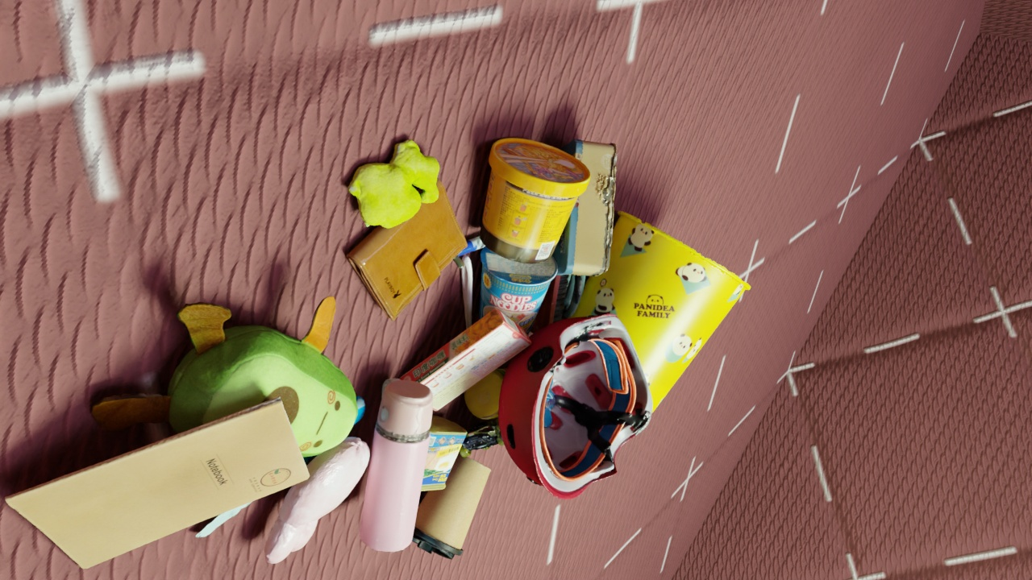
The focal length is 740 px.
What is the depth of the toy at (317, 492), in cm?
82.5
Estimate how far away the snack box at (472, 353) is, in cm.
91.4
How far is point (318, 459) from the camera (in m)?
0.793
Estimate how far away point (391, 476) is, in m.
0.846
